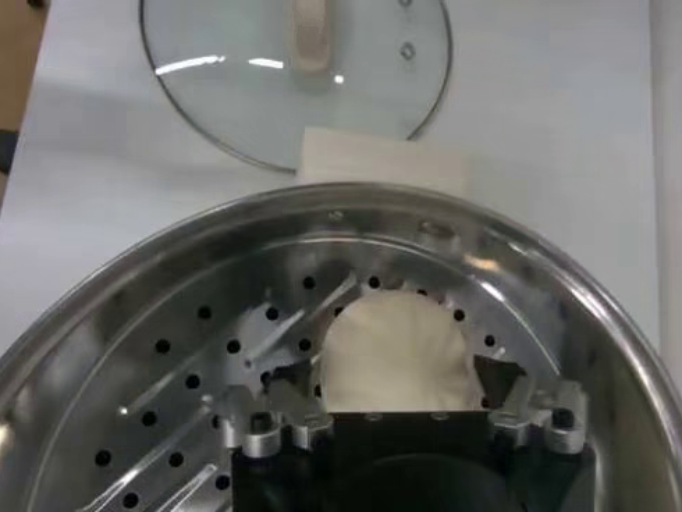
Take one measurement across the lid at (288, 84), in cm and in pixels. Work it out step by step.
True size: about 25.8 cm
Endpoints: (162, 84), (444, 84)
Size in the image = 444 - 162 = 282 px
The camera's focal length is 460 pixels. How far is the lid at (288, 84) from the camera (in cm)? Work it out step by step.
Depth = focal length * true size / size in the image = 460 * 25.8 / 282 = 42.1 cm
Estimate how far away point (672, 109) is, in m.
0.489
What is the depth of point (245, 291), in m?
0.230
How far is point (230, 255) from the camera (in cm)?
22.2
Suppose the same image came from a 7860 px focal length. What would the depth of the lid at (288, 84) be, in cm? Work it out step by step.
Depth = focal length * true size / size in the image = 7860 * 25.8 / 282 = 719.1 cm
